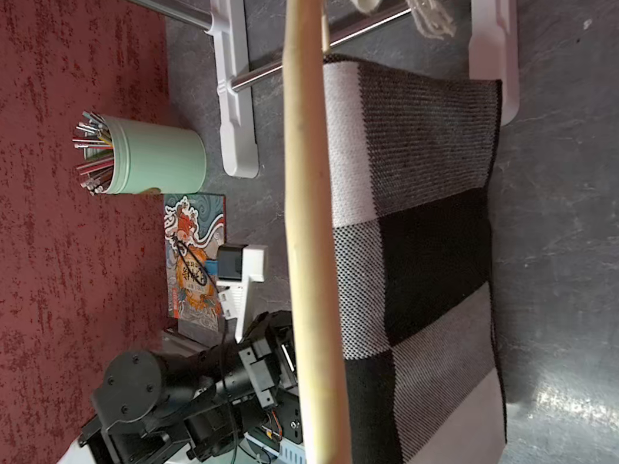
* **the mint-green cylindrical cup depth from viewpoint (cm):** 62
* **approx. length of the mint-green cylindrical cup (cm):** 15
